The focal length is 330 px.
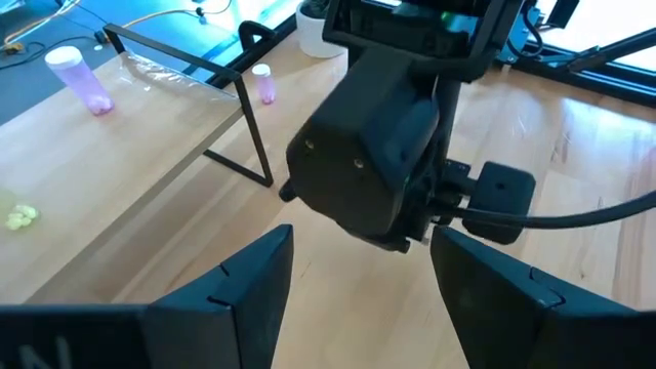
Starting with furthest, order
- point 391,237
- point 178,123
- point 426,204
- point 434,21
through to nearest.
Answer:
1. point 178,123
2. point 426,204
3. point 391,237
4. point 434,21

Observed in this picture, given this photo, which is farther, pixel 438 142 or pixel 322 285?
pixel 322 285

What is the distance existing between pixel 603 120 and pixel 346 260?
466 millimetres

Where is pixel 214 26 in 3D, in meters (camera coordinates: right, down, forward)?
(-0.854, -1.186, 2.419)

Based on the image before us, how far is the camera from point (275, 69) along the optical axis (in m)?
0.62

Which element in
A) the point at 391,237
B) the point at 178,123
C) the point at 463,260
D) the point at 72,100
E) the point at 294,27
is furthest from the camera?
the point at 294,27

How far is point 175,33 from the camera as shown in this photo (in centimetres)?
238.8

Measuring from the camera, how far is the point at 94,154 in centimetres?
30.7

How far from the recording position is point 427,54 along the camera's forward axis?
0.493ft

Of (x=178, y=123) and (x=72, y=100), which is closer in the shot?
(x=178, y=123)

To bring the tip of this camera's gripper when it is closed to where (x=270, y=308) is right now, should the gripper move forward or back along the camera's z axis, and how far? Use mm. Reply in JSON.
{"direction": "back", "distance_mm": 25}

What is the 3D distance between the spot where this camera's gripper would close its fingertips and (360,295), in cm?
27.8

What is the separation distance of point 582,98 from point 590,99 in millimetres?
12

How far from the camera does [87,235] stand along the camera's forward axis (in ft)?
0.84

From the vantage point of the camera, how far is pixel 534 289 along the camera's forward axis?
0.06m

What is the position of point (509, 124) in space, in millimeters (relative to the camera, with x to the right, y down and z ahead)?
(279, -98, 514)

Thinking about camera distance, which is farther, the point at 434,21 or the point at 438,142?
the point at 438,142

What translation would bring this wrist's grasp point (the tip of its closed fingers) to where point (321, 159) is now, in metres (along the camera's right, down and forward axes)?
(-0.014, -0.032, 0.040)

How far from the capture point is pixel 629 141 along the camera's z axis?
0.48m

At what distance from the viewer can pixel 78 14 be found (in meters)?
2.68

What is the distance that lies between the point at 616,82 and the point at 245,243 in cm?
63.2

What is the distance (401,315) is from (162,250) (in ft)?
0.97

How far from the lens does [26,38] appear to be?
8.198 feet

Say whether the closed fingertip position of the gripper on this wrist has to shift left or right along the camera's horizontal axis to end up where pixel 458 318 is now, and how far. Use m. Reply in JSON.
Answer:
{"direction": "right", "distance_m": 0.024}

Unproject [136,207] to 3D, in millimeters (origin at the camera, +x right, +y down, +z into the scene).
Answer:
(-163, 17, 276)

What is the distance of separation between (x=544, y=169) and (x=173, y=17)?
285.5 centimetres

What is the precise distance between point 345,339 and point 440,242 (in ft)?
0.92
